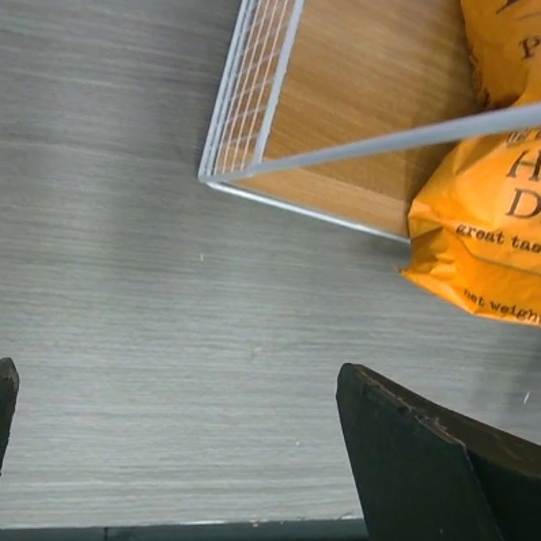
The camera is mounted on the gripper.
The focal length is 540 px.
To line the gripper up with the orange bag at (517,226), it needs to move 19.7cm to the right.
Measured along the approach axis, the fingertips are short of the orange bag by 15.4cm.
